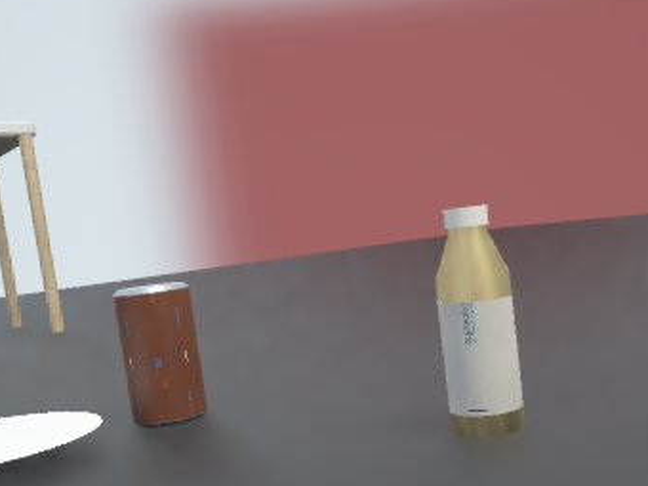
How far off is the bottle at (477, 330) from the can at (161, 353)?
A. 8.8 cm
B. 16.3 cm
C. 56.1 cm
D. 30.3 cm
D
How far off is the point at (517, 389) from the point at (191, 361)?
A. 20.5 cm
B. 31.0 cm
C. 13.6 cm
B
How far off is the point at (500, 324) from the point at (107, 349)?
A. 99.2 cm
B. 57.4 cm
A
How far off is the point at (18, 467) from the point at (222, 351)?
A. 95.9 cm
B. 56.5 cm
B
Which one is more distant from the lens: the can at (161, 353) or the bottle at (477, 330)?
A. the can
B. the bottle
A
